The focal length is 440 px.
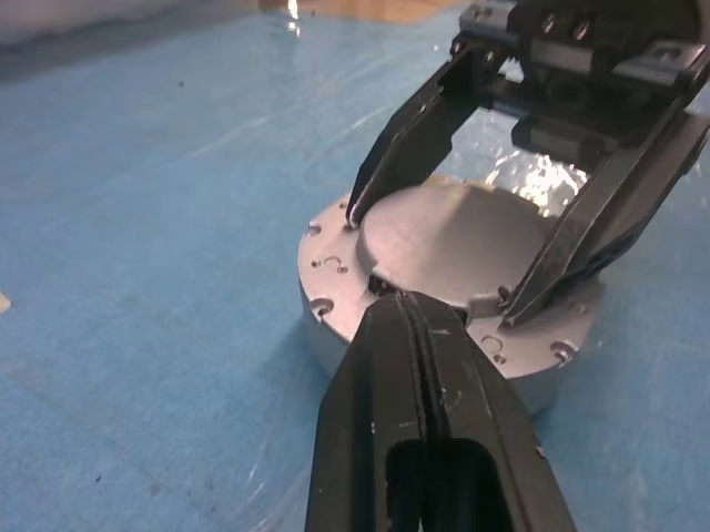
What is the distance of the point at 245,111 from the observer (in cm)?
34.4

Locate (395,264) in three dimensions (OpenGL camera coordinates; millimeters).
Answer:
(11, 2, -127)

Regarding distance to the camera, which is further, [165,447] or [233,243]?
[233,243]

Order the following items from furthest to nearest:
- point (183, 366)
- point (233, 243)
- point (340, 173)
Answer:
1. point (340, 173)
2. point (233, 243)
3. point (183, 366)

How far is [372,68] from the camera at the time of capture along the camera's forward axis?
17.13 inches

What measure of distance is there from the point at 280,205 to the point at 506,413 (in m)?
0.193

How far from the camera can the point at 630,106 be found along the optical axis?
132 millimetres

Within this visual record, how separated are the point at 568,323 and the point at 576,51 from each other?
7.8cm

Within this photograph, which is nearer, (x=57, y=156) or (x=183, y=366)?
(x=183, y=366)

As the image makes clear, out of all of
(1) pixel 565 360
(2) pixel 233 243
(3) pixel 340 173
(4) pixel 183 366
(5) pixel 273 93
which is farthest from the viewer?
(5) pixel 273 93

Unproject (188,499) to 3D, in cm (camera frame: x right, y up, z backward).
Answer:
(-4.7, -6.4, -12.0)

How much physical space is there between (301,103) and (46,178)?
0.629 feet

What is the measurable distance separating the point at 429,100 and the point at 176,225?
0.465 ft

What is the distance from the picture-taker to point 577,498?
12.2 centimetres

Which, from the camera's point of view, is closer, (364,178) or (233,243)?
(364,178)

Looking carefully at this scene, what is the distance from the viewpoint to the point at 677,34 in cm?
11.6

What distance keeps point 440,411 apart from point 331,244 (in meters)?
0.091

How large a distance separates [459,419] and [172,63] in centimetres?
49.7

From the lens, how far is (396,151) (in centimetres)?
14.7

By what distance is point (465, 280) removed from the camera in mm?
121

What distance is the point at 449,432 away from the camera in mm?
59

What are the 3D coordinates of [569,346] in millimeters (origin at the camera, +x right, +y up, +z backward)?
(55, -20, -111)

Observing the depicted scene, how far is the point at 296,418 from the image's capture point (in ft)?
0.455
